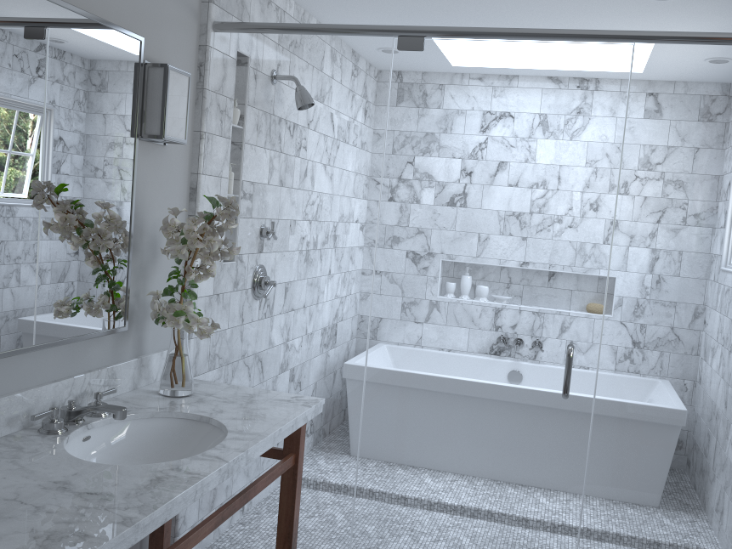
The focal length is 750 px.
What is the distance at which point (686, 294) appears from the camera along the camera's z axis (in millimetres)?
6544

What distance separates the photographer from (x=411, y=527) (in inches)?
197

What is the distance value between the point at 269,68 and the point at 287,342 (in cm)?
253

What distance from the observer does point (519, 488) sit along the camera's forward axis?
5.44 metres

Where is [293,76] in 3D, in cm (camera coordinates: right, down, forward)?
(-64, -175, 669)

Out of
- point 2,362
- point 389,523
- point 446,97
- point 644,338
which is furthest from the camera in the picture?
point 446,97

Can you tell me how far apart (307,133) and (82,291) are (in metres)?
4.70

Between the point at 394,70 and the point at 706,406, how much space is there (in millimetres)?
4469

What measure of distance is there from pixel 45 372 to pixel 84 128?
0.73 metres

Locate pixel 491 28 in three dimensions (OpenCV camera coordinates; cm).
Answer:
(44, -86, 262)

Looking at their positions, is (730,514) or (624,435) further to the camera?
(624,435)

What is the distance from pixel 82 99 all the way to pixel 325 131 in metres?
4.87

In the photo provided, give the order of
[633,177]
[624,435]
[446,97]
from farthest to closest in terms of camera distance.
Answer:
[446,97], [633,177], [624,435]

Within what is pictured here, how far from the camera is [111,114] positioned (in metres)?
2.37

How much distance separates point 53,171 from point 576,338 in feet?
16.9

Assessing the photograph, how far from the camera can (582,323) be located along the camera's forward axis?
6479 mm

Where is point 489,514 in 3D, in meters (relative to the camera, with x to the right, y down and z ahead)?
(0.84, 1.63, 5.10)

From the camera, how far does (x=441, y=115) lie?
7.58 meters

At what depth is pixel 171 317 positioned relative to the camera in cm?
254

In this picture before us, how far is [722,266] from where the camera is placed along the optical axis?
6334 millimetres

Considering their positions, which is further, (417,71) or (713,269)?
(417,71)

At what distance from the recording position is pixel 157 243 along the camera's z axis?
2755 mm

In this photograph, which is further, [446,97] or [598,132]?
[446,97]
